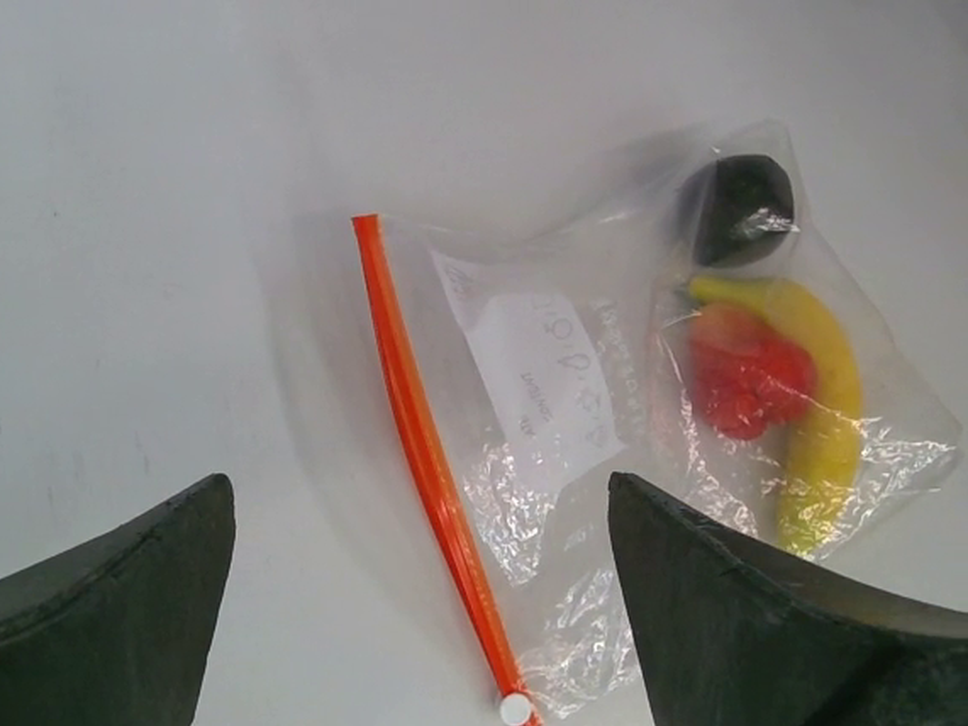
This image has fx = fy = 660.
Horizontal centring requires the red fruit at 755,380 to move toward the left.
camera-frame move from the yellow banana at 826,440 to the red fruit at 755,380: 0.04 m left, 0.03 m up and 0.01 m back
